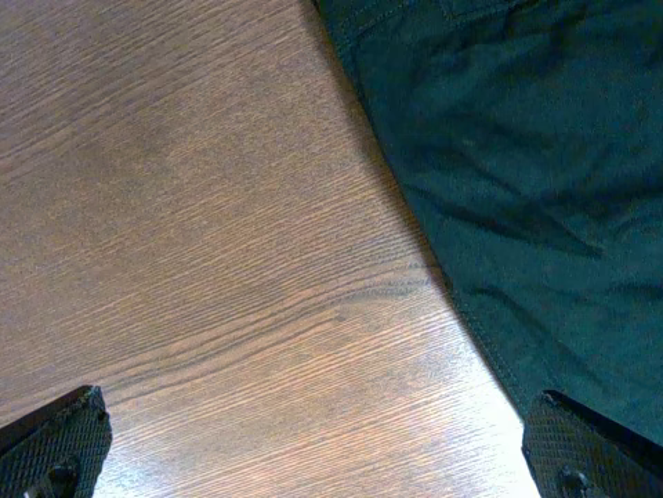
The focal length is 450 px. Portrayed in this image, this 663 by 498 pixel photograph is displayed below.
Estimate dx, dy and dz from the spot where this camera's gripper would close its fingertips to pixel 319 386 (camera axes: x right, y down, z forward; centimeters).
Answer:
(-0.5, 5.6, 20.1)

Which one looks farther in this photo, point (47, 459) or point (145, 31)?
point (145, 31)

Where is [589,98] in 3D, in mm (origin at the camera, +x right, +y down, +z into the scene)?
(140, -82, 247)

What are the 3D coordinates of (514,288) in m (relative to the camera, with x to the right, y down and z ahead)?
(0.107, 0.023, 0.267)

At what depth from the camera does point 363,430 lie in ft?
0.982

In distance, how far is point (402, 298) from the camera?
28.4 centimetres

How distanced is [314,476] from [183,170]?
0.222 metres

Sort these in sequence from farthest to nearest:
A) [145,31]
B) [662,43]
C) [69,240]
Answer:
[69,240] → [145,31] → [662,43]

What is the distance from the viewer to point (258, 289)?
0.944ft

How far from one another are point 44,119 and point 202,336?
0.564 ft

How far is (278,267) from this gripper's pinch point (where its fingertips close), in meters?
0.194

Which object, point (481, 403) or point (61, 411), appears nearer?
point (61, 411)

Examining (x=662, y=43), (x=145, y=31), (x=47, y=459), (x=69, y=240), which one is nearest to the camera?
(x=47, y=459)

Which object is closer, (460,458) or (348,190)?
(348,190)

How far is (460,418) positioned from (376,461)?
0.063 m

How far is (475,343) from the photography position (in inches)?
11.27

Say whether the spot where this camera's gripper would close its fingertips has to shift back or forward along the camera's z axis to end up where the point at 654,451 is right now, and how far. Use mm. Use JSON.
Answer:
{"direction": "back", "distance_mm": 27}

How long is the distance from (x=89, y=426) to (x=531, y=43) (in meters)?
0.268

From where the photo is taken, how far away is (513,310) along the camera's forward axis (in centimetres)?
27.0

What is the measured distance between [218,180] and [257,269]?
6.1 cm

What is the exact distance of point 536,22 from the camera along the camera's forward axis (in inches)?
9.64

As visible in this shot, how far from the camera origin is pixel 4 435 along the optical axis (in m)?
0.067

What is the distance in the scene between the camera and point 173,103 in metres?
0.272

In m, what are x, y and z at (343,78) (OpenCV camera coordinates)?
(0.007, -0.101, 0.264)

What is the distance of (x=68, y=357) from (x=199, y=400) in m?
0.097

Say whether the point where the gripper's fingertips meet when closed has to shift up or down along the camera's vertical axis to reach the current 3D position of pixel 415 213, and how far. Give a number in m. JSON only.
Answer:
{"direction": "up", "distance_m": 0.055}

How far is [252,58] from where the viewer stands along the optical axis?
0.265 meters
